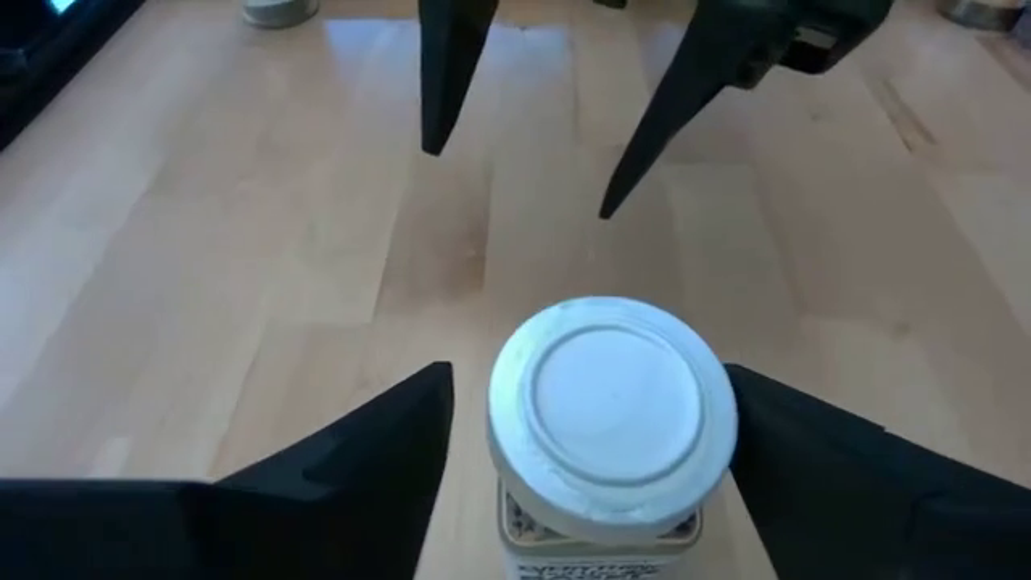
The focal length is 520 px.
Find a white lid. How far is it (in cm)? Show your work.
Location: (614, 410)
Edge pixels: (490, 419), (737, 419)
Span in the image = 737 - 490 = 247 px
Actual span ~ 4.4 cm
Distance = focal length * actual span / span in the image = 520 * 4.4 / 247 = 9.3 cm
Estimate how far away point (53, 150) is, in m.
0.303
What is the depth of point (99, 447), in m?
0.198
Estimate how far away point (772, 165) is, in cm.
28.9
